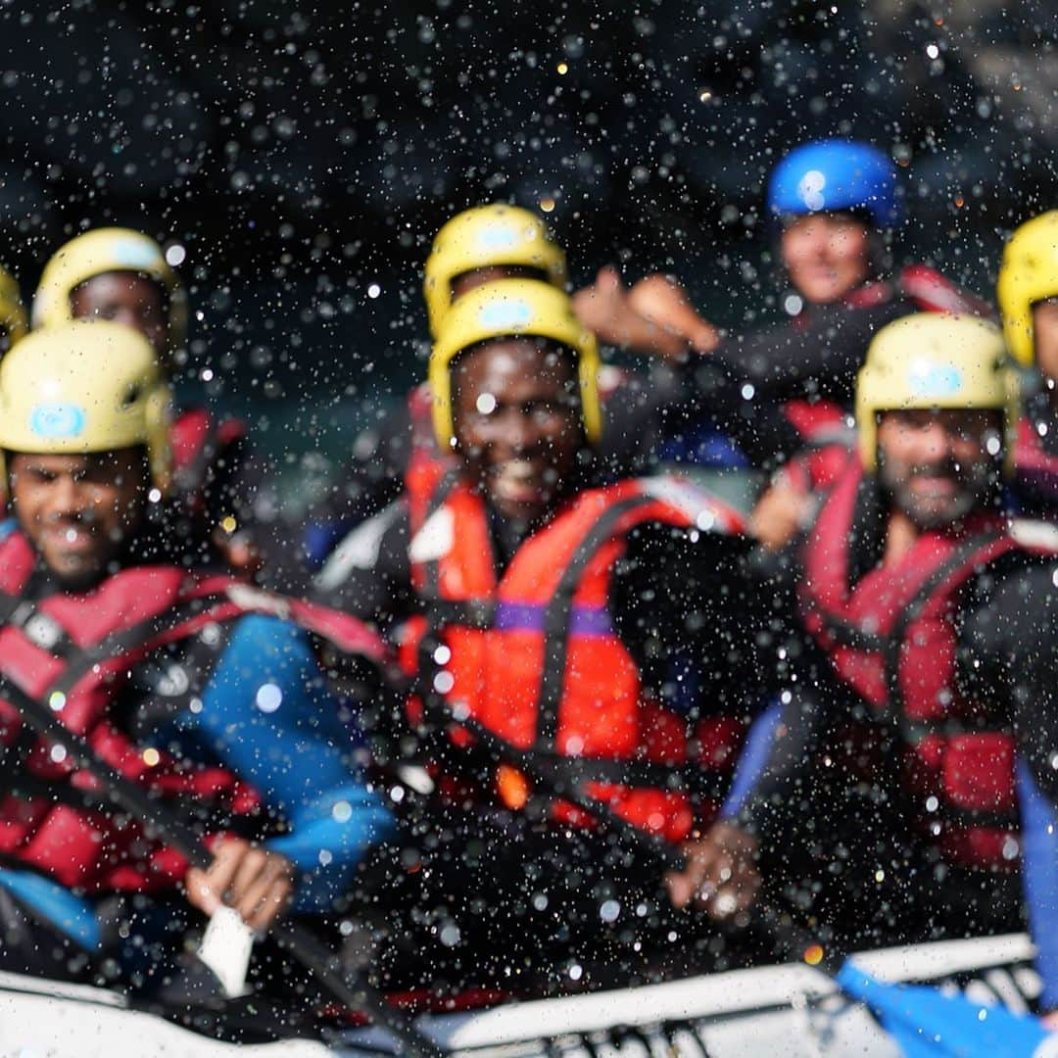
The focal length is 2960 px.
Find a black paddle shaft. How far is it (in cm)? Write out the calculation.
Position in the image: (635, 835)
Edge pixels: (445, 711), (838, 968)
Size in the image = √((838 - 445)² + (968 - 711)²) = 470 px
Physical size ≈ 67.6 cm
Depth = focal length · physical size / size in the image = 2960 · 67.6 / 470 = 425.7 cm
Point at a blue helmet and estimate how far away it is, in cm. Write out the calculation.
Position in the image: (836, 182)
Edge pixels: (771, 177), (895, 185)
Size in the image = √((895 - 771)² + (185 - 177)²) = 124 px
Physical size ≈ 20.2 cm
Depth = focal length · physical size / size in the image = 2960 · 20.2 / 124 = 482.2 cm
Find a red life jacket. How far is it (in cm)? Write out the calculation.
Position in the image: (917, 670)
Edge pixels: (844, 473), (996, 867)
Size in the image = √((996 - 844)² + (867 - 473)²) = 422 px
Physical size ≈ 63.9 cm
Depth = focal length · physical size / size in the image = 2960 · 63.9 / 422 = 448.2 cm
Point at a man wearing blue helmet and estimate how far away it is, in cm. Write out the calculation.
Position in the image: (820, 305)
Edge pixels: (728, 432), (889, 162)
Size in the image = √((889 - 728)² + (432 - 162)²) = 314 px
Physical size ≈ 52.1 cm
Depth = focal length · physical size / size in the image = 2960 · 52.1 / 314 = 491.1 cm
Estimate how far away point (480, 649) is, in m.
4.278
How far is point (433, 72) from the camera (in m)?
4.592
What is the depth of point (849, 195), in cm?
484.4
